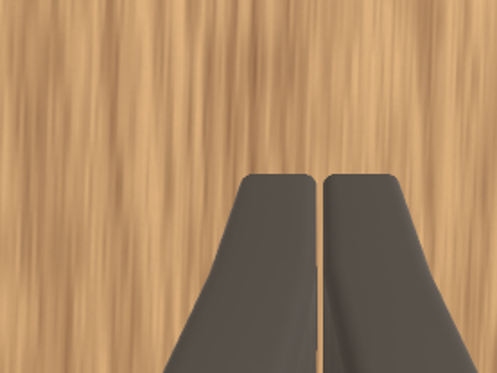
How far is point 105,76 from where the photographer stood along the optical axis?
0.643ft

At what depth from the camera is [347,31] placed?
21.0 cm

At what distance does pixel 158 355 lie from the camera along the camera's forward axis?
0.664 feet

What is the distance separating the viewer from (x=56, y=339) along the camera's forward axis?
0.196 metres

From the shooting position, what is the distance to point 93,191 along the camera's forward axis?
197 mm
